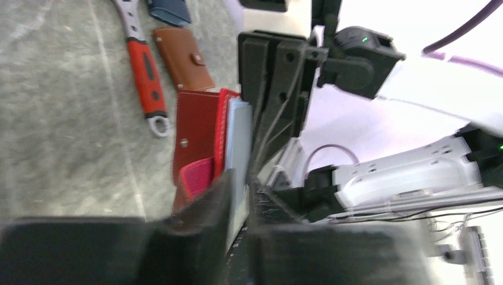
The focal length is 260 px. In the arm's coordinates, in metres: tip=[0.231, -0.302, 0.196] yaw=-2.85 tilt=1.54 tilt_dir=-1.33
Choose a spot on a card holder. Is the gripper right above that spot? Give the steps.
Card holder: pixel (175, 41)
Spot straight below the gripper: (81, 227)
Gap right in the image ≈ 0.014 m
Gap up in the image ≈ 0.282 m
Image right, in the arm's axes = (cos(yaw), sin(yaw)) = (cos(-2.85), sin(-2.85)) = (-0.958, -0.287)
Image up, in the arm's axes = (-sin(yaw), cos(yaw)) = (0.287, -0.958)
Move = gap right * image right + gap up * image up = 0.014 * (-0.958, -0.287) + 0.282 * (0.287, -0.958) = (0.068, -0.274) m
Target = tip + move = (0.231, -0.302) + (0.068, -0.274) = (0.299, -0.576) m
Distance to move = sqrt(0.068^2 + (-0.274)^2) = 0.282 m
Lined up (within 0.02 m)? 0.282 >= 0.02, so no
